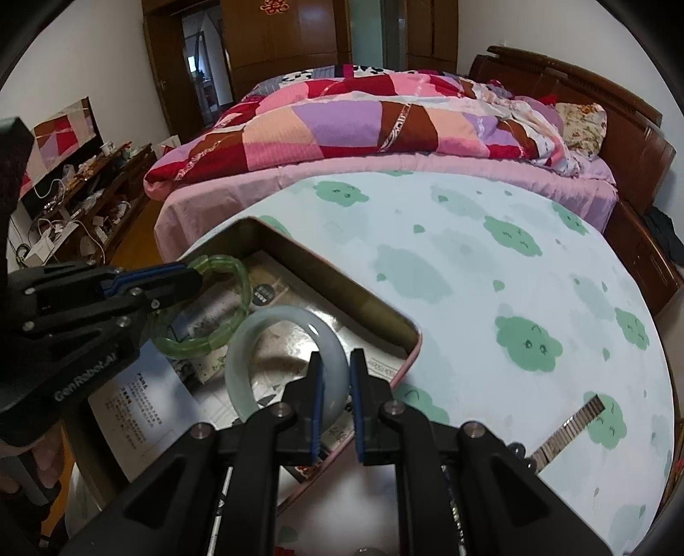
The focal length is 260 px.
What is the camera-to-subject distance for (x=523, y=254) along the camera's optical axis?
203 millimetres

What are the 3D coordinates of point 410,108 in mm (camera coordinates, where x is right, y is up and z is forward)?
(241, 575, 649)

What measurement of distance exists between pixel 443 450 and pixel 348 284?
0.344ft

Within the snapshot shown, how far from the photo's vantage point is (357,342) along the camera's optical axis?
16.7cm

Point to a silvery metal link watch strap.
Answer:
(569, 427)

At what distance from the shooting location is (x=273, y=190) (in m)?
0.653

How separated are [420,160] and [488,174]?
0.228 meters

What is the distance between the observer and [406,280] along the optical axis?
199mm

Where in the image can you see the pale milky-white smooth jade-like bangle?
(257,342)

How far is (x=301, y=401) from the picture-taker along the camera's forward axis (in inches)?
3.31

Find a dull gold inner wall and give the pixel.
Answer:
(325, 273)

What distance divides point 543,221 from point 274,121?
70.6 centimetres

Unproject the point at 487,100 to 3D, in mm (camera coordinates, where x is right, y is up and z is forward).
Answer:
(768, 954, 873)

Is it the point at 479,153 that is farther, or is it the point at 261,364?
the point at 479,153

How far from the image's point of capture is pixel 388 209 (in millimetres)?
251

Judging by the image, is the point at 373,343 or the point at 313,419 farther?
the point at 373,343

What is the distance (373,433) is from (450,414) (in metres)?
0.093

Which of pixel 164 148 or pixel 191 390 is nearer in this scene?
pixel 191 390

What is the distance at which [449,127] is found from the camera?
0.648m

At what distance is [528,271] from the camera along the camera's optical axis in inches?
7.54
